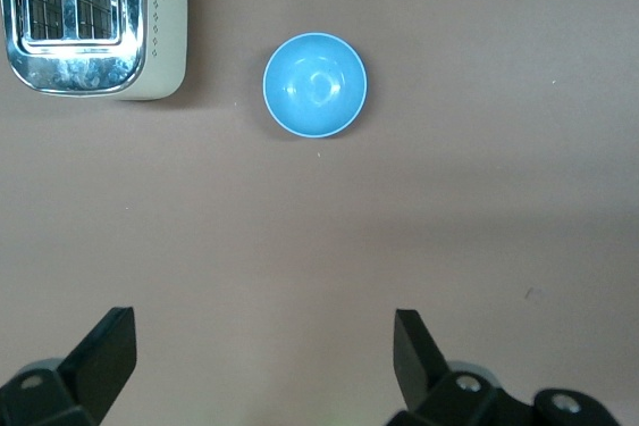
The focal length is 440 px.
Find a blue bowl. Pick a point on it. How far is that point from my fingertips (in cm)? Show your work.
Where the fingertips would meet: at (264, 336), depth ~ 16.4 cm
Blue bowl: at (314, 78), depth ~ 60.9 cm
Forward = object depth - fingertip depth = 60.9 - 16.4 = 44.5 cm
Right of the fingertips ~ 4.2 cm
Down from the fingertips ~ -18.8 cm
Total distance = sqrt(forward**2 + right**2 + down**2) = sqrt(44.5**2 + 4.2**2 + (-18.8)**2) = 48.5 cm
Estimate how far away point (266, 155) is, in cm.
64.1
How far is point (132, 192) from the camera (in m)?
0.66
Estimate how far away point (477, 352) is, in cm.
66.4
